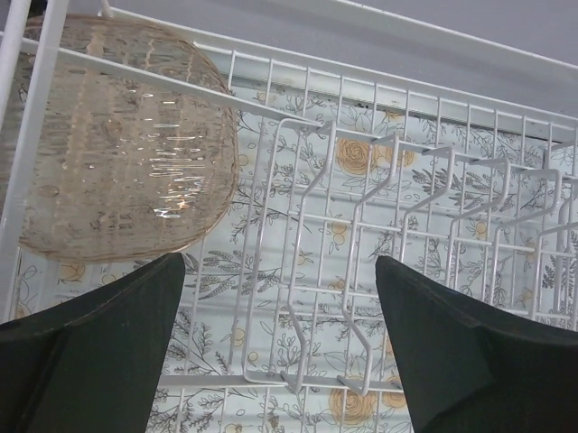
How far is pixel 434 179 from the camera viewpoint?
0.312 meters

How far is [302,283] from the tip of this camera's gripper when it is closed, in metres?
0.135

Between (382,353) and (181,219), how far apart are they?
196mm

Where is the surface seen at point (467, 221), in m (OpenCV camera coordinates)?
(0.168, 0.002, 0.318)

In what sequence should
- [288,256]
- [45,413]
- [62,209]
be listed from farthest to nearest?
1. [288,256]
2. [62,209]
3. [45,413]

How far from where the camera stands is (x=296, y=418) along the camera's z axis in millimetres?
270

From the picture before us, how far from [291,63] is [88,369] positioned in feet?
0.888

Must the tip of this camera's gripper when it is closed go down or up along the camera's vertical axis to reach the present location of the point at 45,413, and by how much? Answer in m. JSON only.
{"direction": "down", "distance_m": 0.019}

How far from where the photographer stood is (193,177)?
208mm

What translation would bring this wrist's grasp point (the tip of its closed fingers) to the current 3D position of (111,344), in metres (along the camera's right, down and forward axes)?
(-0.042, 0.013, -0.061)

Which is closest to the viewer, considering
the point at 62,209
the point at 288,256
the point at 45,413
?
the point at 45,413

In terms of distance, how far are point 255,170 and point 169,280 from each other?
155mm

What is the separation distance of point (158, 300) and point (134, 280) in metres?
0.015

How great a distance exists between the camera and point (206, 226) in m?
0.210

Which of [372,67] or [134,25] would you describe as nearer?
[134,25]

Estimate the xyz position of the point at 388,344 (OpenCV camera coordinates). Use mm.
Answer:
(89, 103, 292)

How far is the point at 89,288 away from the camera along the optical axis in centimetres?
24.4

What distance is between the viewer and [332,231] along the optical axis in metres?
0.288

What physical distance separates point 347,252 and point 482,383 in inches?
8.63

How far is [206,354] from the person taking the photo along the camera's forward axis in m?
0.258

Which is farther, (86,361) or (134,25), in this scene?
(134,25)

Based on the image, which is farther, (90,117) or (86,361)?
(90,117)

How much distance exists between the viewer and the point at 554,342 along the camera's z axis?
58 mm

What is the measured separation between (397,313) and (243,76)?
0.746 ft

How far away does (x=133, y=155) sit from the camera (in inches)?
7.82

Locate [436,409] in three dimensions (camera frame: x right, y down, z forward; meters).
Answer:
(0.041, 0.050, 0.092)

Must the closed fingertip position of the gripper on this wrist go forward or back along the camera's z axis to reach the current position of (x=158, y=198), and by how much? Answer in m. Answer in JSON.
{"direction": "forward", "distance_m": 0.053}
